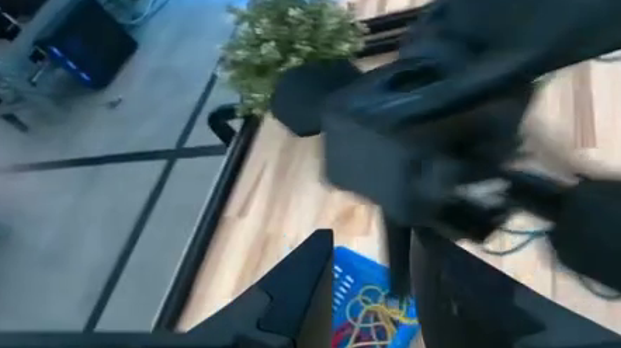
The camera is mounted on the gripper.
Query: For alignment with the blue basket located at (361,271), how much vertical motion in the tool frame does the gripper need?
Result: Just 21.0 cm down.
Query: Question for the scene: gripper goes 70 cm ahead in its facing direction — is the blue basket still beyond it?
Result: no
